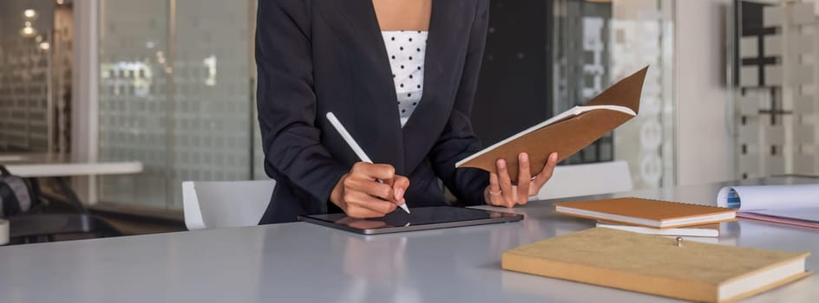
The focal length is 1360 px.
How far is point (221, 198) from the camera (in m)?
1.795
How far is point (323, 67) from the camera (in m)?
1.761
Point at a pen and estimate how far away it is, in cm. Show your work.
Pixel: (354, 145)
Endpoints: (327, 112), (409, 212)
Span in pixels = √((409 - 327)² + (212 - 112)²) = 129 px
True span ≈ 14.4 cm
Depth = focal length · true span / span in pixels = 1360 · 14.4 / 129 = 151.8 cm
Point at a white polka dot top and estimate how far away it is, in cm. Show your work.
Pixel: (406, 67)
Endpoints: (402, 126), (404, 30)
Span in pixels = √((404 - 402)² + (126 - 30)²) = 96 px
True span ≈ 12.8 cm
Depth = focal length · true span / span in pixels = 1360 · 12.8 / 96 = 181.3 cm
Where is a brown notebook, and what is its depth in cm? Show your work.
Pixel: (565, 129)
Endpoints: (455, 165), (639, 94)
Span in pixels = √((639 - 455)² + (165 - 94)²) = 197 px
True span ≈ 22.3 cm
Depth = focal length · true span / span in pixels = 1360 · 22.3 / 197 = 153.9 cm
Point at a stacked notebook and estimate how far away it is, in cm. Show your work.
Pixel: (651, 216)
Endpoints: (554, 209), (733, 220)
Span in pixels = √((733 - 554)² + (220 - 209)²) = 179 px
True span ≈ 18.9 cm
Depth = focal length · true span / span in pixels = 1360 · 18.9 / 179 = 143.6 cm
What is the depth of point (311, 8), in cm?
174.7
